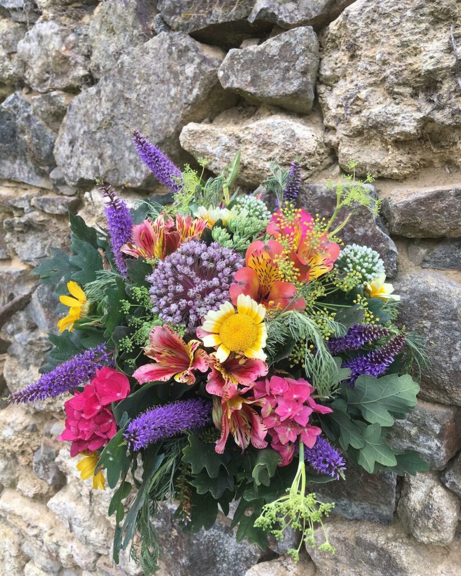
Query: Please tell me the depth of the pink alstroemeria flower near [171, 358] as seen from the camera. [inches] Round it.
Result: It's 19 inches away.
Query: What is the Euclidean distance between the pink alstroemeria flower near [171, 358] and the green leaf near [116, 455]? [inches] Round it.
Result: 4 inches
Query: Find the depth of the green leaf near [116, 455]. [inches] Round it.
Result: The camera is 19 inches from the green leaf near [116, 455].
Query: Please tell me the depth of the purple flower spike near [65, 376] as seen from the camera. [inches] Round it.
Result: About 20 inches.
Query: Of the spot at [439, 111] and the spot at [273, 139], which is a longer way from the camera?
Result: The spot at [273, 139] lies farther out.
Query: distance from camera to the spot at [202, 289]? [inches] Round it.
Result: 19 inches.
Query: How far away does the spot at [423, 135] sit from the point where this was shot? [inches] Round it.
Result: Estimated at 23 inches.
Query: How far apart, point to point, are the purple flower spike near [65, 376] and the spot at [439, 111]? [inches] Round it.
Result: Estimated: 18 inches.
